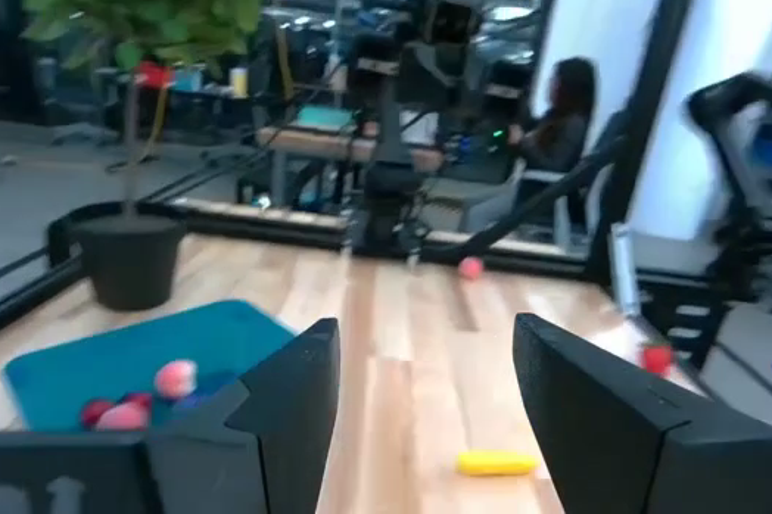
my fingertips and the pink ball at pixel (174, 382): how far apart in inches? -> Looks like 13.5 inches.
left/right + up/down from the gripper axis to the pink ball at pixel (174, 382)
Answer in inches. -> You'd move 7.1 inches left and 6.9 inches down.
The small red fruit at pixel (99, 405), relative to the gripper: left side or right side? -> Left for the small red fruit at pixel (99, 405).
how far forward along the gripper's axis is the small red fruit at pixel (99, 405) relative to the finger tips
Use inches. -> I'd say 7.9 inches.
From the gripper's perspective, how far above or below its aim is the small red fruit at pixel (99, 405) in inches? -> That's 6.9 inches down, gripper frame.
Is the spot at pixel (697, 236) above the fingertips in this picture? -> Yes.
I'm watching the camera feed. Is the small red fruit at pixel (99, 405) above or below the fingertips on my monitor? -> In the picture, the small red fruit at pixel (99, 405) is below the fingertips.
